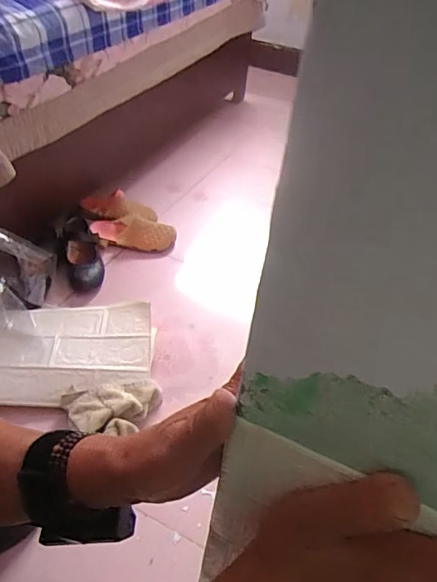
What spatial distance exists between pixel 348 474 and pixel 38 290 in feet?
3.215

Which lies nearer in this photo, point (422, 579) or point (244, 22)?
point (422, 579)

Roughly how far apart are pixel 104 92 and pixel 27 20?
271 millimetres

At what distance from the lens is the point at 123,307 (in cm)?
103.3

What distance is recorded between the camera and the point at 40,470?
0.317 m

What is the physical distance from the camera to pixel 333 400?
206 mm

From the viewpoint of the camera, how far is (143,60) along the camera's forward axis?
4.199ft

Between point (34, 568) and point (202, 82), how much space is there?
5.218 feet

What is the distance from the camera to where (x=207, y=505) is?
2.650ft

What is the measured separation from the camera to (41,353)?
954 mm

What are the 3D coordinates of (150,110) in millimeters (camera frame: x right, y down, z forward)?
(-205, -544, 1459)

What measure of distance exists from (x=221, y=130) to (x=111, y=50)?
770 mm

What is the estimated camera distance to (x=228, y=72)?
191.0 cm

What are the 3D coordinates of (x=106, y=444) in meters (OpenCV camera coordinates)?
(-0.075, 0.102, 0.317)

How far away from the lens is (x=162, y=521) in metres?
0.785

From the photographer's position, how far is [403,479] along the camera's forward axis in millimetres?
208

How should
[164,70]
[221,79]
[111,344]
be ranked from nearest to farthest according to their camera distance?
[111,344], [164,70], [221,79]

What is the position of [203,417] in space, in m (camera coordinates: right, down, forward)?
(-0.008, 0.067, 0.252)

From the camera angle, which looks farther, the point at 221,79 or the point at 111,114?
the point at 221,79

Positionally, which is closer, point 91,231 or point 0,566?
point 0,566

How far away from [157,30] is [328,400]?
1310 millimetres

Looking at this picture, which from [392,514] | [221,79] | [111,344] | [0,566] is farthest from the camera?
[221,79]

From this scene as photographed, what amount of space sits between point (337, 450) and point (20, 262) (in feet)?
3.261
